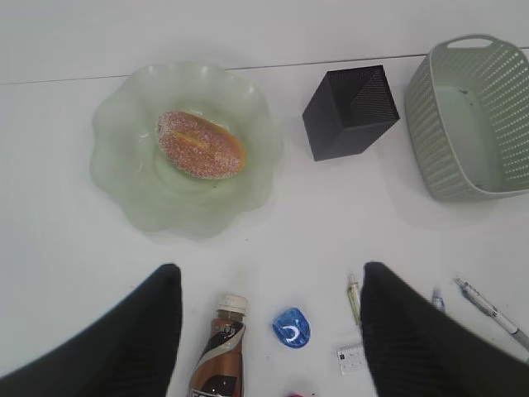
Determine the physical width of the bread.
=> approx. 0.065m
Tell me how far into the scene the coffee bottle sits, measured from the camera.
=> approx. 0.403m
Work out how long the bread is.
=> approx. 0.109m
From the camera, how far is the bread?
=> approx. 0.461m
